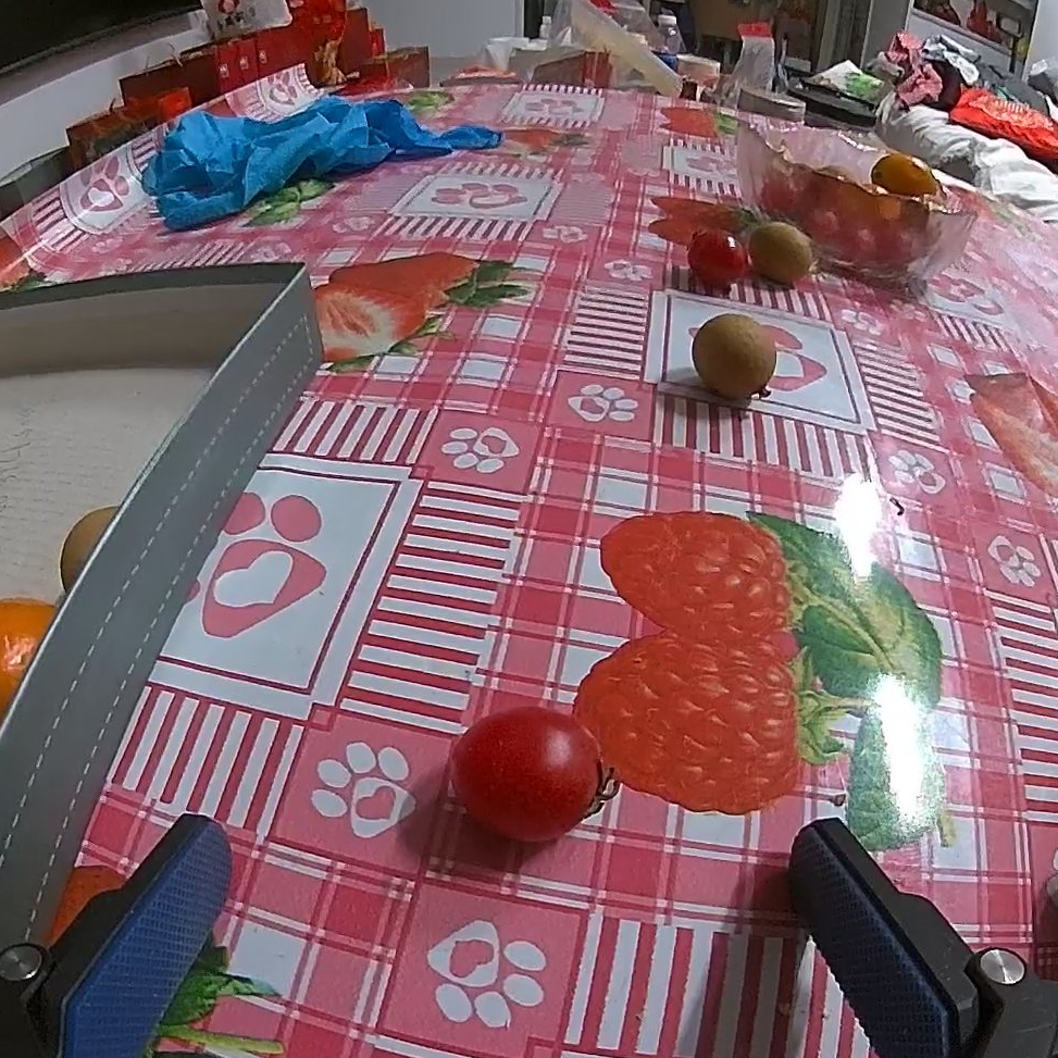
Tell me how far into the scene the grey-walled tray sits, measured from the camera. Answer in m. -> 0.134
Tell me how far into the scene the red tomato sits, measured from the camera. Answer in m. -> 0.101
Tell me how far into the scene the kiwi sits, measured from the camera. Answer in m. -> 0.169
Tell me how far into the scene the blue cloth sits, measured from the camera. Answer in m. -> 0.283
